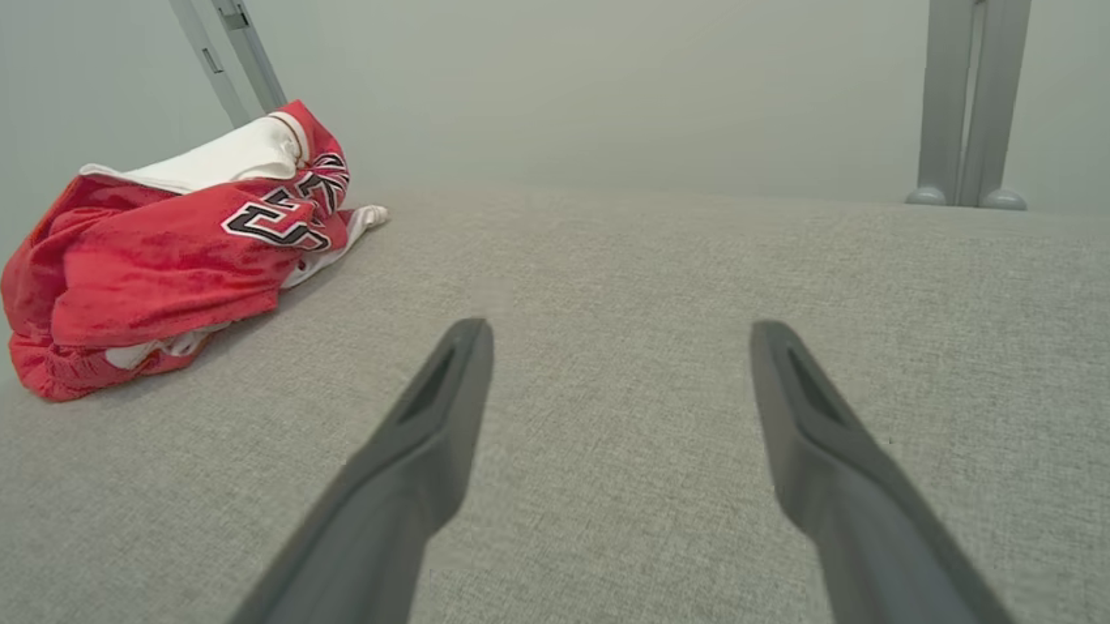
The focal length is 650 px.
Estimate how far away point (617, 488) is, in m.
0.23
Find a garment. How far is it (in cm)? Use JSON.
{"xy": [163, 249], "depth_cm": 36.4}
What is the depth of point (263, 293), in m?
0.39
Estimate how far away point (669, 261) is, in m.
0.35
